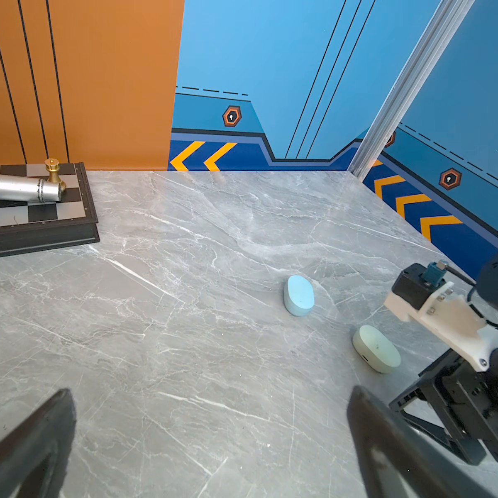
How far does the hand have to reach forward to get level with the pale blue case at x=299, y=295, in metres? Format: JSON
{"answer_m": 0.271}
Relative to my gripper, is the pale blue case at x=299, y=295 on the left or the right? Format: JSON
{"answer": "right"}
